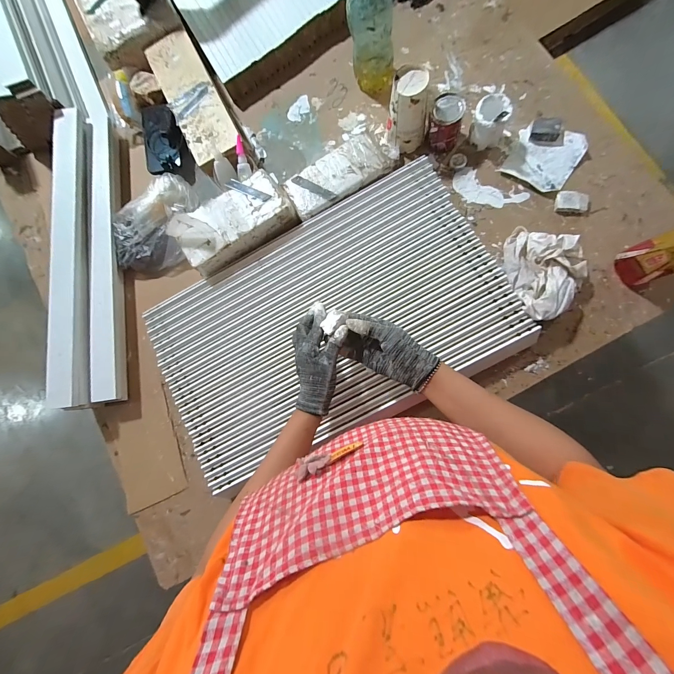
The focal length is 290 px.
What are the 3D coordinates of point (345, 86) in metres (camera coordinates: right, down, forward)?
(0.019, -0.588, 0.674)

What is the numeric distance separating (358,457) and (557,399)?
56.59 inches

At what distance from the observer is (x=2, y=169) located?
747 mm

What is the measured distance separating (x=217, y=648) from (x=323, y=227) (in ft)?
1.887

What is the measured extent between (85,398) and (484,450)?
2.360ft

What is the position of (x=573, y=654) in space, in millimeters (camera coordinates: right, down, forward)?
(106, 142, 129)

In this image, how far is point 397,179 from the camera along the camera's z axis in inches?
22.43

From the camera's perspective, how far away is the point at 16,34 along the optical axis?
653 millimetres

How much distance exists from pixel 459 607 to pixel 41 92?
3.650 ft

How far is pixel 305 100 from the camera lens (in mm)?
685

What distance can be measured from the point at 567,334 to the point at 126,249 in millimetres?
929

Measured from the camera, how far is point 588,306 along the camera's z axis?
54.1cm

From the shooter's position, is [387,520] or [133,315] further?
[133,315]

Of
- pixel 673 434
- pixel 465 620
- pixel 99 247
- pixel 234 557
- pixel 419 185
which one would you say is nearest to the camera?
pixel 465 620

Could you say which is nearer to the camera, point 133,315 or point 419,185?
point 419,185

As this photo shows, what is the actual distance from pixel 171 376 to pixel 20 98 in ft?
2.317

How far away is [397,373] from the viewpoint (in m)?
0.421

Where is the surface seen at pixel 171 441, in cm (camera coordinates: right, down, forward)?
(-34.8, 21.9, 60.3)

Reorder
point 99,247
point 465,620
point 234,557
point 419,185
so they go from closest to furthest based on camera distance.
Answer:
point 465,620 < point 234,557 < point 419,185 < point 99,247

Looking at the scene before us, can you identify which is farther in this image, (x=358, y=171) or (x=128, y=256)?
(x=128, y=256)

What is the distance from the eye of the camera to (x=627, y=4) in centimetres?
161.1

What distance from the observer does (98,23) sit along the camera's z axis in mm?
669

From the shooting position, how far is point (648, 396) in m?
1.381
